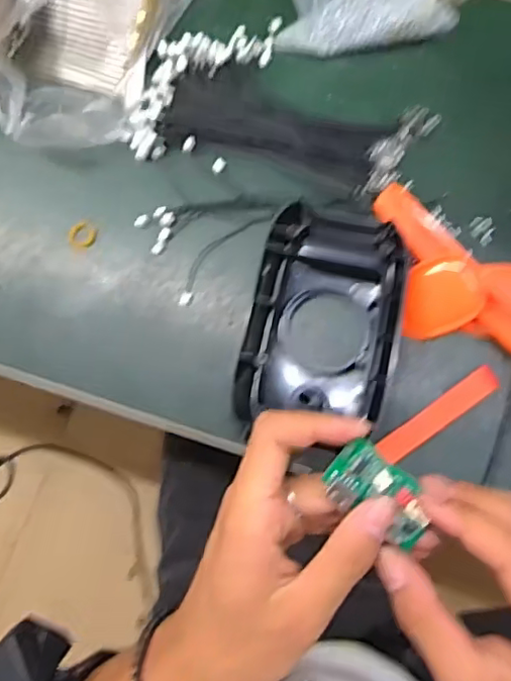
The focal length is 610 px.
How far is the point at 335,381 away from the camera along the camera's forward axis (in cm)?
40.7

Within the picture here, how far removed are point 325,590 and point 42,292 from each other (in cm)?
28.4

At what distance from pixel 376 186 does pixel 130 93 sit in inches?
7.43

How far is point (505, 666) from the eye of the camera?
0.874 ft

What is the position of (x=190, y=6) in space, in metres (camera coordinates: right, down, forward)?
(-0.052, -0.267, 0.468)

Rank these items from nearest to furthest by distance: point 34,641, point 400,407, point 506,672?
point 506,672
point 34,641
point 400,407

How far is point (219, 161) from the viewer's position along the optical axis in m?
0.443

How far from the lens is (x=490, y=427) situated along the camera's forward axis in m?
0.395

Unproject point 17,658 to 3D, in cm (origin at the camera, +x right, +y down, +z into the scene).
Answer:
(-11.2, 15.1, 33.7)

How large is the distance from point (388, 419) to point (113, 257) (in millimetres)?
224

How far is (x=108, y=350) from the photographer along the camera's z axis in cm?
44.6

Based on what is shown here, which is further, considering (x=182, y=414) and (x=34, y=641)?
(x=182, y=414)

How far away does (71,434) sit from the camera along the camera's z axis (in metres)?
1.212

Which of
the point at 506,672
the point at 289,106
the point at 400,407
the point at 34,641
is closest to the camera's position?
the point at 506,672

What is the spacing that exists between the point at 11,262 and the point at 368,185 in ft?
0.853

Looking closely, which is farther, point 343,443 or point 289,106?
point 289,106

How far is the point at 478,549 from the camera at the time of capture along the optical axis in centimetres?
26.5

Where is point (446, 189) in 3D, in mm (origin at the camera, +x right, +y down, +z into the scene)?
(139, -110, 417)

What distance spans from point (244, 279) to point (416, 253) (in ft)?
0.398

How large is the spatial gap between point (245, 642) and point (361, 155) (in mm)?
314

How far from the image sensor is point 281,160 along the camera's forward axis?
0.441 meters

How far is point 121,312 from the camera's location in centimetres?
44.6

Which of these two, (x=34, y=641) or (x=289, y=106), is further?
(x=289, y=106)
